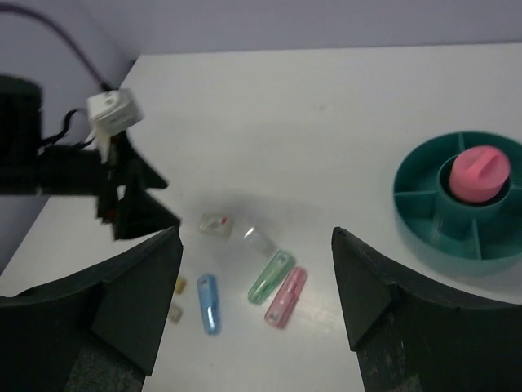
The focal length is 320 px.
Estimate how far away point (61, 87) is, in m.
0.768
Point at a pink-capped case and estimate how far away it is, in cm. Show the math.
Position in the image: (481, 173)
Edge pixels: (479, 145), (479, 202)
Apparent size = 202 − 145 = 57 px
Real size ≈ 5.2 cm
Distance = focal length × real size ÷ apparent size = 320 × 5.2 ÷ 57 = 29.2 cm
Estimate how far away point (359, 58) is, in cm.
58.7
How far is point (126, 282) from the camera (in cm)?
9.3
